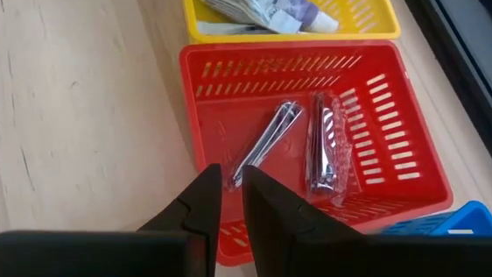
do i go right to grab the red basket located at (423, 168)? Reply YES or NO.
YES
